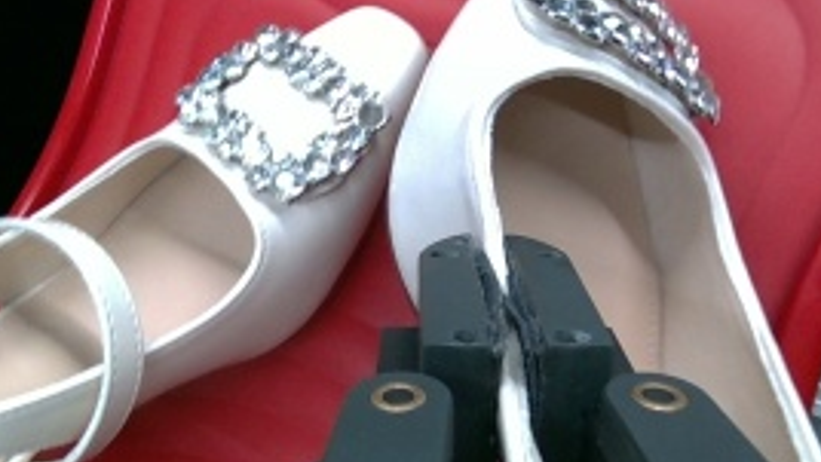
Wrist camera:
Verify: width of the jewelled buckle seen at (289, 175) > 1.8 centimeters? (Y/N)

Y

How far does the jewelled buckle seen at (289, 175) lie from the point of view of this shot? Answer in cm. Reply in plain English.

The jewelled buckle seen at (289, 175) sits 17.1 centimeters from the camera.

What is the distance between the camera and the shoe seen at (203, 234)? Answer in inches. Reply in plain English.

The shoe seen at (203, 234) is at a depth of 8.1 inches.

